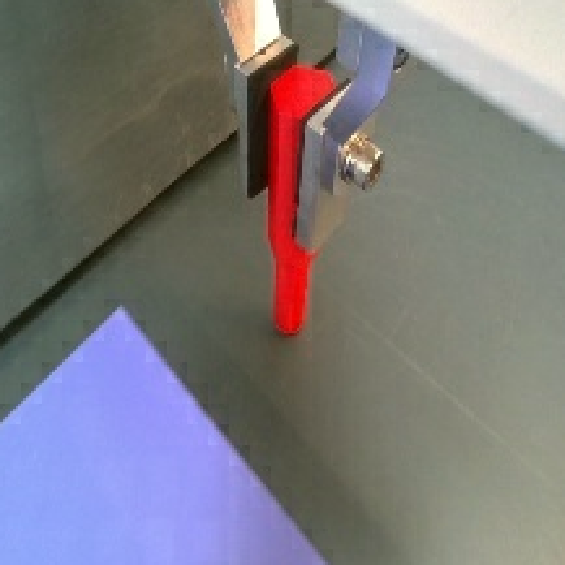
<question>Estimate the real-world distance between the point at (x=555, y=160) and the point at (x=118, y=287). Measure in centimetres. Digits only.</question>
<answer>28.2</answer>
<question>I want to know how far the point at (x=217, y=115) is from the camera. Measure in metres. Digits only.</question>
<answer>0.264</answer>
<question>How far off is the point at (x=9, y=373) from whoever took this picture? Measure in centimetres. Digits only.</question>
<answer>19.3</answer>
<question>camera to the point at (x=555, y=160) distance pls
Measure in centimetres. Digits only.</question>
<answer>27.4</answer>
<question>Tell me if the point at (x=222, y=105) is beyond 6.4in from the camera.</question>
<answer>yes</answer>
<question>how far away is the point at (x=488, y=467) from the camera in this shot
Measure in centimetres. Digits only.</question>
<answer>17.7</answer>
